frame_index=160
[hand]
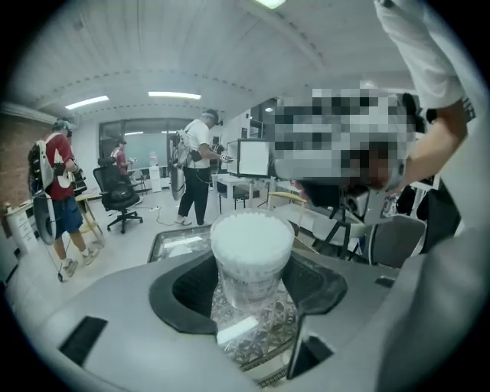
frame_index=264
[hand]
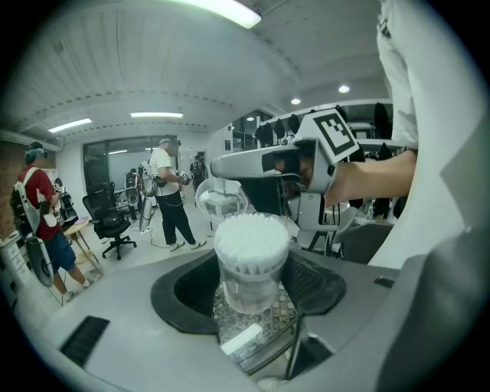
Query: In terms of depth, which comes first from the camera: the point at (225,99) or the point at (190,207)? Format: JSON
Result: {"estimate": "point at (225,99)"}
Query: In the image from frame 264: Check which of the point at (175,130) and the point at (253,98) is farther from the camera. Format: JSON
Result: {"estimate": "point at (175,130)"}
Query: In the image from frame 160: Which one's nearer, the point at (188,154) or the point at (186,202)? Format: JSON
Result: {"estimate": "point at (188,154)"}
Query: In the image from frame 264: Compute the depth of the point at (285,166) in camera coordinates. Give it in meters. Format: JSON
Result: {"estimate_m": 0.12}
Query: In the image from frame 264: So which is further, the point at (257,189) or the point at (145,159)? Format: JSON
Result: {"estimate": "point at (145,159)"}
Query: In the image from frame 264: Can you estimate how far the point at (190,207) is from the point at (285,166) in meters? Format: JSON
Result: {"estimate_m": 3.72}
